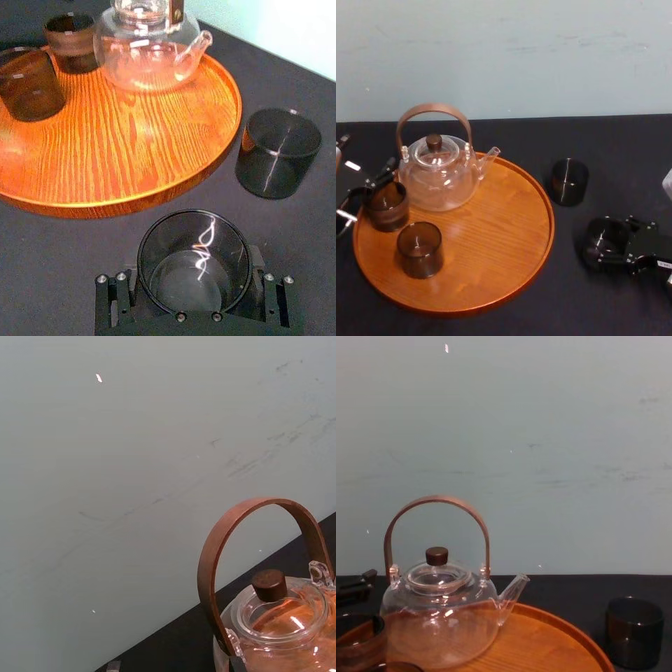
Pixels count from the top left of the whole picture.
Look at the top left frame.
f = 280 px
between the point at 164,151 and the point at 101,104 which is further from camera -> The point at 101,104.
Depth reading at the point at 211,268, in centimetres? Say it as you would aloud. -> Nineteen centimetres.
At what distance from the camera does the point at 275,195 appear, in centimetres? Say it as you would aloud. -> Twenty-five centimetres.
